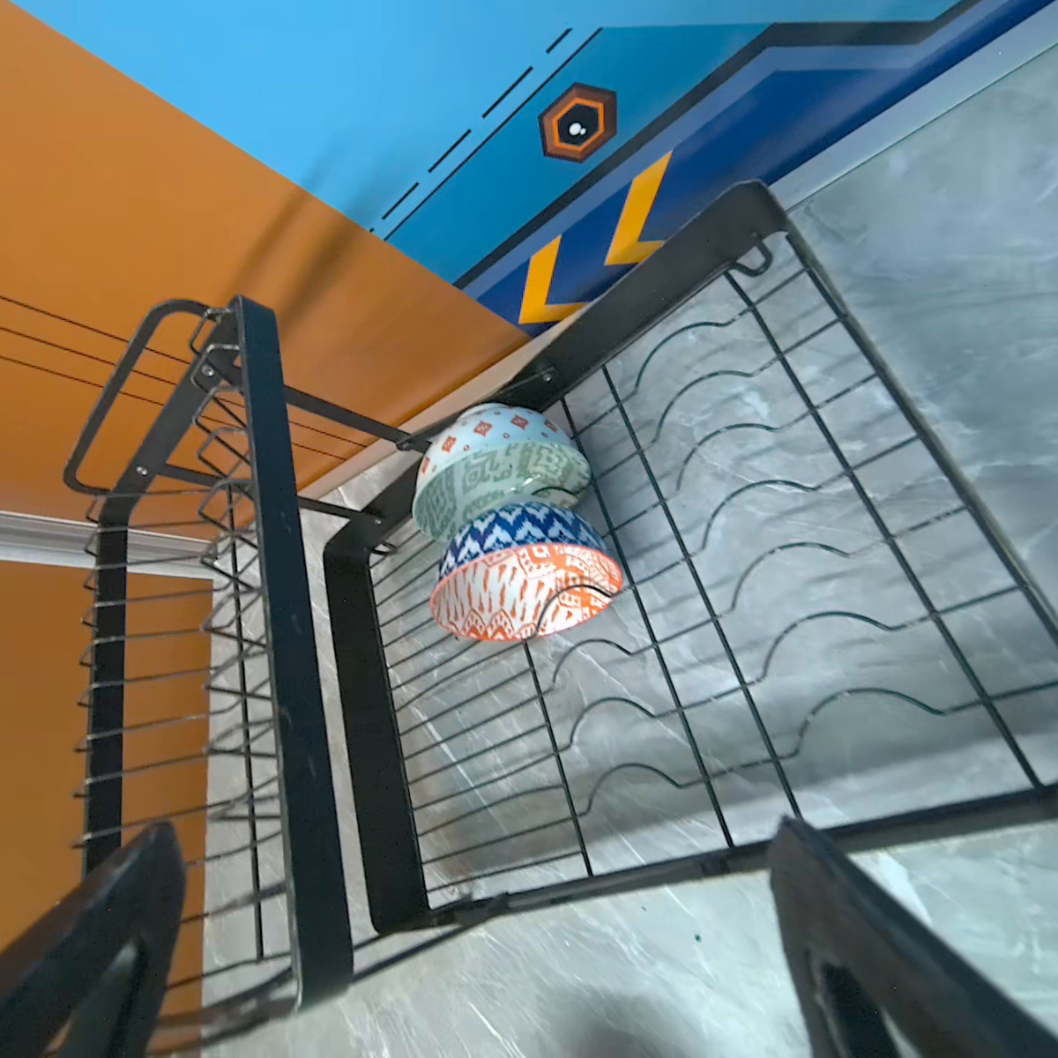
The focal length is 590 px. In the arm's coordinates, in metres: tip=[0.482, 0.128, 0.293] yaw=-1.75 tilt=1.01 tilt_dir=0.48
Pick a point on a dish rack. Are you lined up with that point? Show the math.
Dish rack: pixel (826, 666)
Where the gripper would land if it went straight down: (866, 738)
Offset right in the picture ≈ -0.012 m
Offset up in the picture ≈ 0.032 m
Picture right, in the arm's axes = (cos(yaw), sin(yaw)) = (cos(-1.75), sin(-1.75)) = (-0.178, -0.984)
Picture up, in the arm's axes = (-sin(yaw), cos(yaw)) = (0.984, -0.178)
Move = offset right × picture right + offset up × picture up = -0.012 × (-0.178, -0.984) + 0.032 × (0.984, -0.178) = (0.034, 0.006) m
Target = tip + move = (0.482, 0.128) + (0.034, 0.006) = (0.516, 0.134) m
Length of the move = √(0.034² + 0.006²) = 0.035 m
Lined up (within 0.02 m)? 0.035 ≥ 0.02, so no
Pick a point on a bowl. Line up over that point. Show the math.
Bowl: pixel (532, 575)
Where the gripper would land if it went straight down: (866, 738)
Offset right in the picture ≈ -0.145 m
Offset up in the picture ≈ 0.084 m
Picture right, in the arm's axes = (cos(yaw), sin(yaw)) = (cos(-1.75), sin(-1.75)) = (-0.178, -0.984)
Picture up, in the arm's axes = (-sin(yaw), cos(yaw)) = (0.984, -0.178)
Move = offset right × picture right + offset up × picture up = -0.145 × (-0.178, -0.984) + 0.084 × (0.984, -0.178) = (0.108, 0.128) m
Target = tip + move = (0.482, 0.128) + (0.108, 0.128) = (0.590, 0.256) m
Length of the move = √(0.108² + 0.128²) = 0.167 m
Lined up before moving (within 0.02 m)? 0.167 ≥ 0.02, so no
